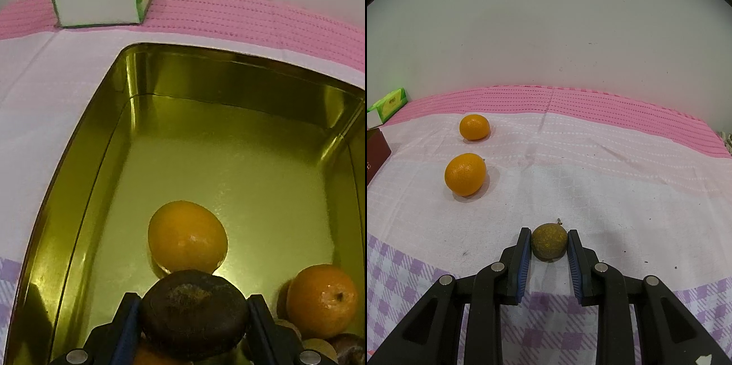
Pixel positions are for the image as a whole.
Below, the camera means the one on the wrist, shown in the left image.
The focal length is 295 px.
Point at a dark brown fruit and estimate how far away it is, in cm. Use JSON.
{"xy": [194, 313], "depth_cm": 10.1}
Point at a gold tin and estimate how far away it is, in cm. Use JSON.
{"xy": [95, 168], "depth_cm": 16.7}
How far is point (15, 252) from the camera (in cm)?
15.1
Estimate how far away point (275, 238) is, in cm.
16.7
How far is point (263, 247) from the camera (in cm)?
16.4
